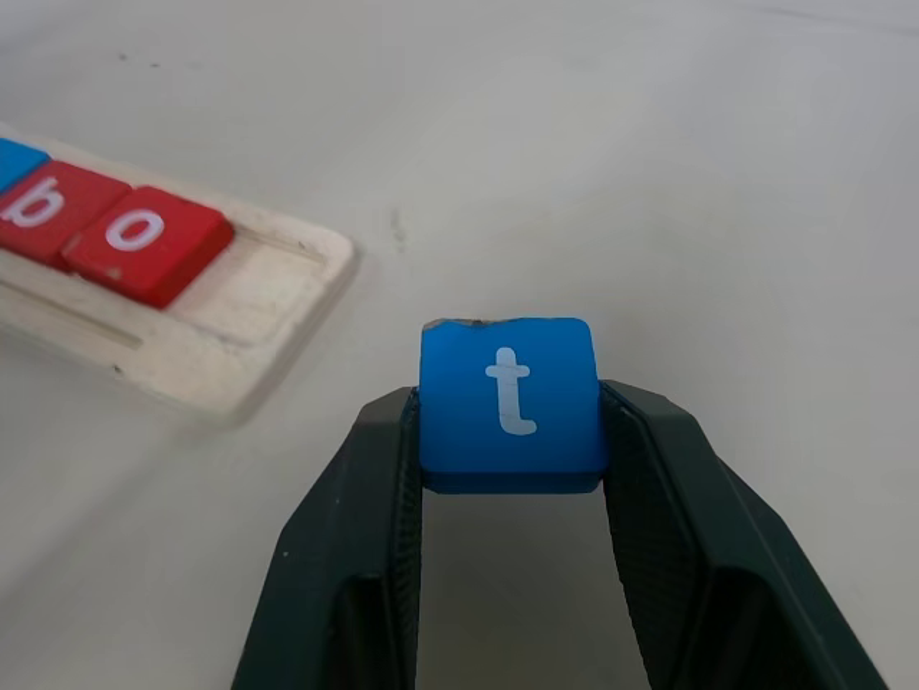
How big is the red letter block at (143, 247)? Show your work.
Real size: about 3.1 cm
Opposite edges: (106, 285), (190, 201)
Size in pixels = sqrt((190 - 106)^2 + (285 - 201)^2) = 119 px
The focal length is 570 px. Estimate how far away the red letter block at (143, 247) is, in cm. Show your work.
Distance from the camera = focal length * real size / size in pixels = 570 * 3.1 / 119 = 14.8 cm
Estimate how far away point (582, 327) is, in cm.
10.2
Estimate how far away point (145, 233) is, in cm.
14.6
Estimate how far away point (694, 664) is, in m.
0.064
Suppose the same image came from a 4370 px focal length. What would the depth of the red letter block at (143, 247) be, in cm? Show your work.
Distance from the camera = focal length * real size / size in pixels = 4370 * 3.1 / 119 = 113.8 cm
